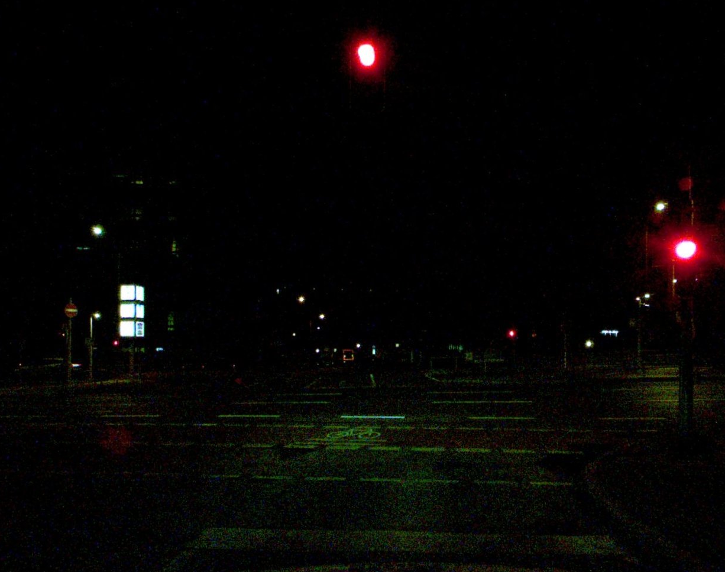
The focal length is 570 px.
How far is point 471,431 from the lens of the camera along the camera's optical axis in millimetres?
10800

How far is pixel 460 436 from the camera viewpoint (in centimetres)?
1004

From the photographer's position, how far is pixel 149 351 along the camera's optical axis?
5554 centimetres

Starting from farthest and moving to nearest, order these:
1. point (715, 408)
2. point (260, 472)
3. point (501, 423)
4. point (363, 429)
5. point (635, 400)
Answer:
point (635, 400) > point (715, 408) > point (501, 423) > point (363, 429) > point (260, 472)

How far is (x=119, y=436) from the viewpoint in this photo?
10414mm

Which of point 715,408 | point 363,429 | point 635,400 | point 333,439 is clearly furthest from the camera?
point 635,400

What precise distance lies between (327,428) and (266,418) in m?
2.36

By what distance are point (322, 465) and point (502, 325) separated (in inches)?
1776

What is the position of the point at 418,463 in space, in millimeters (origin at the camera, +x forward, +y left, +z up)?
(7642, -762, -2394)

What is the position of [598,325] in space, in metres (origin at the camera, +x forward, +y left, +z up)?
(60.98, -25.42, -4.13)

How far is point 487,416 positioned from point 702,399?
722 centimetres

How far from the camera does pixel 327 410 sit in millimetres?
14629

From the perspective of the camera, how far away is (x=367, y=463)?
7708 millimetres

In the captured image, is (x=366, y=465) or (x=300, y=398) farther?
(x=300, y=398)

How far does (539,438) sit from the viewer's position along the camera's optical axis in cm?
987

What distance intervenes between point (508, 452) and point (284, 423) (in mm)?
5329

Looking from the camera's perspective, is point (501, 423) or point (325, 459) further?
point (501, 423)

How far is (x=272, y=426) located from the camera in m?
11.7

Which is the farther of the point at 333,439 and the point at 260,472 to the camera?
the point at 333,439

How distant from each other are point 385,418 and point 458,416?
5.78 feet

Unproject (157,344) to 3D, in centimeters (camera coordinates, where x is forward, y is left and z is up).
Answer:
(6083, 2157, -607)

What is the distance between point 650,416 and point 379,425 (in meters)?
6.46

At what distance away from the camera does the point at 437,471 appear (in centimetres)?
714
